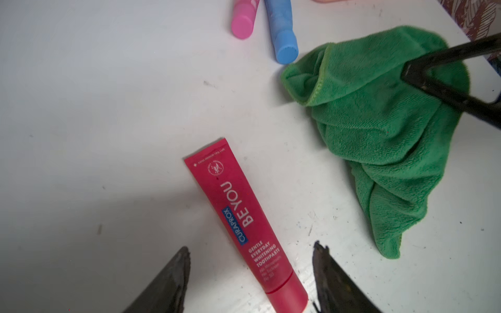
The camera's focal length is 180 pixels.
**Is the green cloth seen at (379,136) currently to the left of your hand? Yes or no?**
No.

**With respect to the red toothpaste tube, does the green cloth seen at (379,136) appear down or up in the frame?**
up

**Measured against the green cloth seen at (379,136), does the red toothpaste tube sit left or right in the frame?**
left

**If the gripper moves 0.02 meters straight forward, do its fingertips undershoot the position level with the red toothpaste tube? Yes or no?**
Yes.

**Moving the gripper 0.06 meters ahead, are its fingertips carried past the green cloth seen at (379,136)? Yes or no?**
No.

